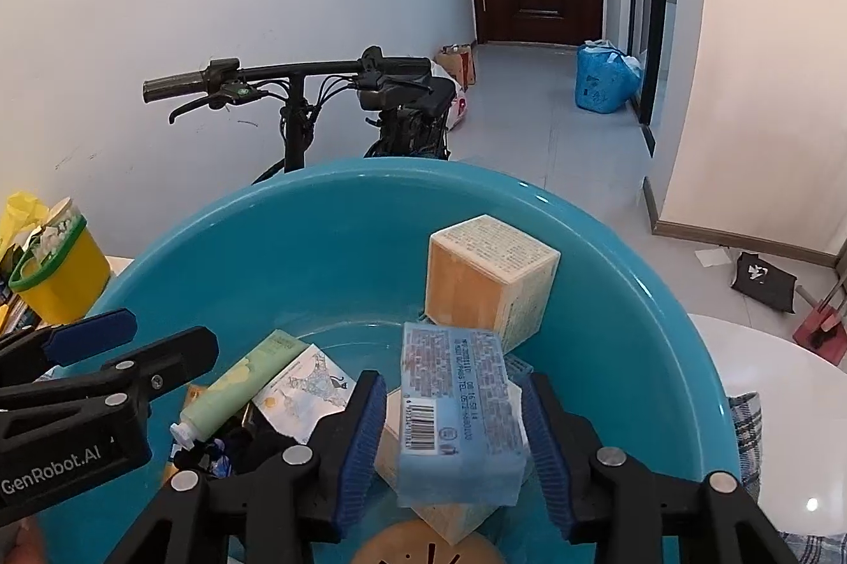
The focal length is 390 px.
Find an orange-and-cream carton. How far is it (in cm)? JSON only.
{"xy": [489, 275], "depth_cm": 16.5}
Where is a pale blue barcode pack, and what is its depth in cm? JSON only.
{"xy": [462, 416], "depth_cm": 12.3}
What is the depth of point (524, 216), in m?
0.195
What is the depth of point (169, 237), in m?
0.213
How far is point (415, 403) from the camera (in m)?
0.127
